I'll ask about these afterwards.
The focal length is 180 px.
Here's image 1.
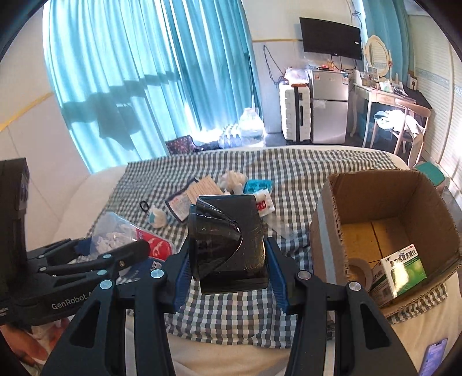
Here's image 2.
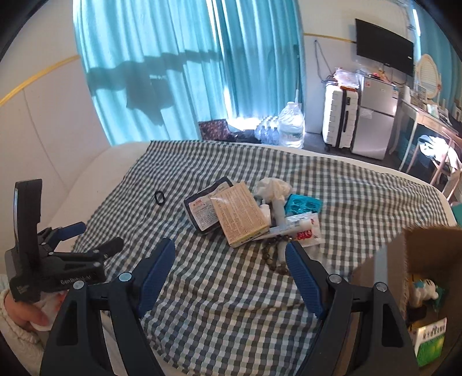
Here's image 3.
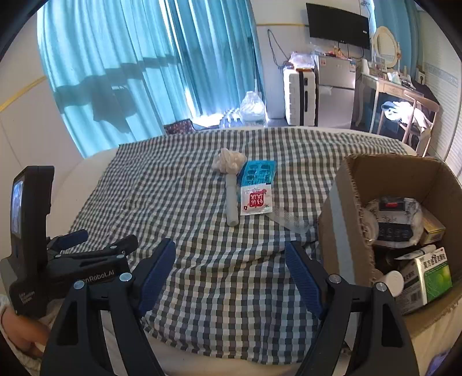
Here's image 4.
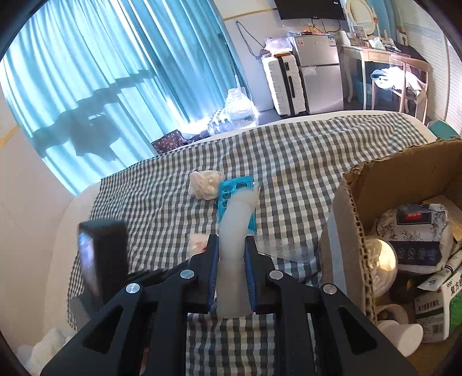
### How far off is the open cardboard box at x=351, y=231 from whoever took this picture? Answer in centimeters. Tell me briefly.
I'd say 9.9 centimetres.

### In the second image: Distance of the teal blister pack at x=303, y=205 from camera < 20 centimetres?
no

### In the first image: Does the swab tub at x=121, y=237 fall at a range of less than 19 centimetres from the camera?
yes

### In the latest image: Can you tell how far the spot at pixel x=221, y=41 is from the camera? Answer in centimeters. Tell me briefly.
Looks like 135.5 centimetres.

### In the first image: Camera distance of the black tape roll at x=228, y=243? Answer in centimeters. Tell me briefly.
It's about 10.2 centimetres away.

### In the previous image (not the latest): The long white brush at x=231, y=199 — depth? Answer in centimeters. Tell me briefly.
I'd estimate 36.7 centimetres.

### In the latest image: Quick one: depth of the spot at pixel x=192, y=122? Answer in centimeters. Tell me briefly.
Its depth is about 211.0 centimetres.

